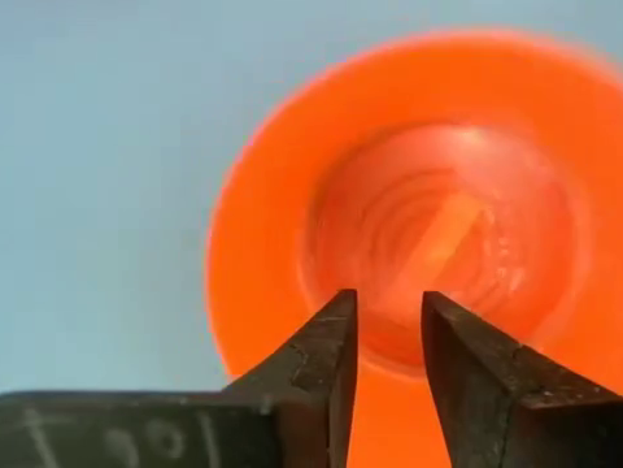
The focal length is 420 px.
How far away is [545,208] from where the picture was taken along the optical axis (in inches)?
4.80

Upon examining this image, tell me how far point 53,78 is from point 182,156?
0.045 metres

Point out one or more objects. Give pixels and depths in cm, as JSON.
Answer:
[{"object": "red bowl", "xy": [476, 222], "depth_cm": 12.5}]

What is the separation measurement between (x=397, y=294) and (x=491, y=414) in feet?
0.238

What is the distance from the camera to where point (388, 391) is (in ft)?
0.449

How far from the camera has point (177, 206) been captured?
13.6cm

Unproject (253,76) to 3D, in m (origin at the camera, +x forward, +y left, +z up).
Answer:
(0.128, 0.017, 0.048)

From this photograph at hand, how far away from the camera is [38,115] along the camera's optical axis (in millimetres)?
137

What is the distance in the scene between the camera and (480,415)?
65 millimetres

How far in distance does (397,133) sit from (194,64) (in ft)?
0.213

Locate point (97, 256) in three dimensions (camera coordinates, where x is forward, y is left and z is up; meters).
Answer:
(0.145, 0.070, -0.008)

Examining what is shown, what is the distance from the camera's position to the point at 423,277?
13.0 cm

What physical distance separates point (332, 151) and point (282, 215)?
0.026 metres

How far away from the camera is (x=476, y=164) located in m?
0.124

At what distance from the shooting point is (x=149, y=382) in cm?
15.4
